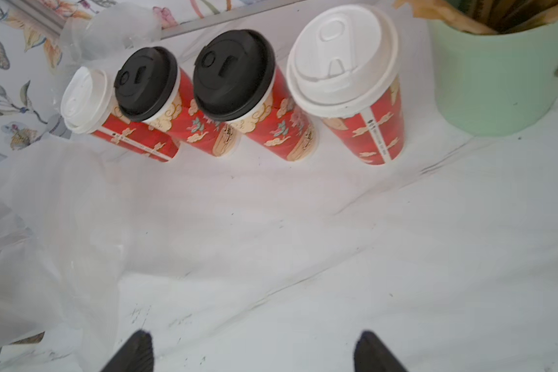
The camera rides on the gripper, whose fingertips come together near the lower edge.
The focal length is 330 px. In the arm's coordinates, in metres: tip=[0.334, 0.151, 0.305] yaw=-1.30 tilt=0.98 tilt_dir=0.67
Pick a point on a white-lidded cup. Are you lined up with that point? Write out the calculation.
White-lidded cup: pixel (341, 73)
Where the gripper would land if it went straight down: (399, 331)
Gap right in the image: about 0.013 m (measured parallel to the ground, though from here the point appears left of the landing spot)
Gap up in the image: about 0.161 m
Image right, in the arm's axes = (cos(yaw), sin(yaw)) = (cos(-1.30), sin(-1.30)) = (0.267, -0.964)
Image up, in the arm's axes = (-sin(yaw), cos(yaw)) = (0.964, 0.267)
Move = gap right * image right + gap up * image up = 0.013 * (0.267, -0.964) + 0.161 * (0.964, 0.267) = (0.159, 0.030) m
New position = tip + move = (0.334, 0.151) + (0.159, 0.030) = (0.493, 0.181) m
Length of the move = sqrt(0.159^2 + 0.030^2) = 0.162 m
Lined up (within 0.02 m)? 0.162 >= 0.02, so no
